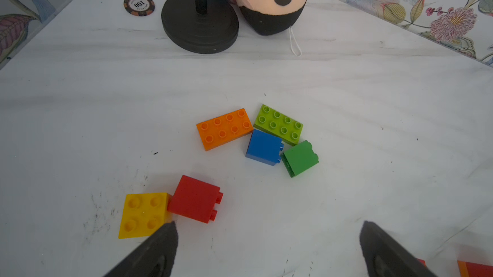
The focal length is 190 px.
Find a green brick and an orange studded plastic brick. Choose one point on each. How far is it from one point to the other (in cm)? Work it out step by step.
Green brick: pixel (273, 123), depth ≈ 25.3 cm
Orange studded plastic brick: pixel (229, 126), depth ≈ 23.7 cm
Gap in the image plane ≈ 5.4 cm
Depth gap = 25.3 - 23.7 = 1.6 cm
Total distance = √(gap in the image plane² + depth gap²) = √(5.4² + 1.6²) = 5.6 cm
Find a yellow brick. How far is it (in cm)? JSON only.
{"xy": [145, 214], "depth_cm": 15.9}
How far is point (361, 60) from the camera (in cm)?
36.9
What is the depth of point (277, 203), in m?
0.227
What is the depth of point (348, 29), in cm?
39.6
